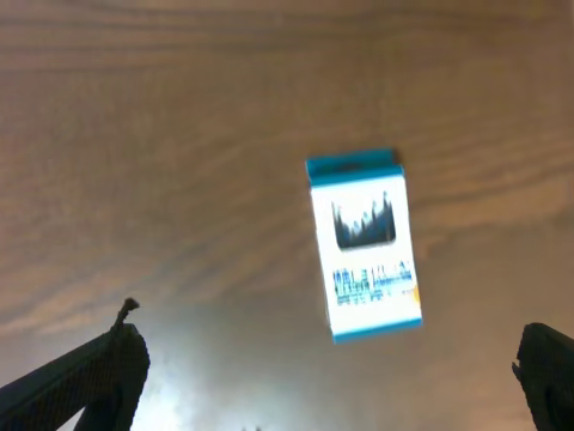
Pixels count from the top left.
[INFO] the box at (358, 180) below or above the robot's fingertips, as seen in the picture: Above.
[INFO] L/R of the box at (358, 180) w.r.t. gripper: Right.
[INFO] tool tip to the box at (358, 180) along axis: 22.0 centimeters.
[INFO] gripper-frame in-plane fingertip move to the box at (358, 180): 2.2 centimeters to the right, then 3.3 centimeters down.
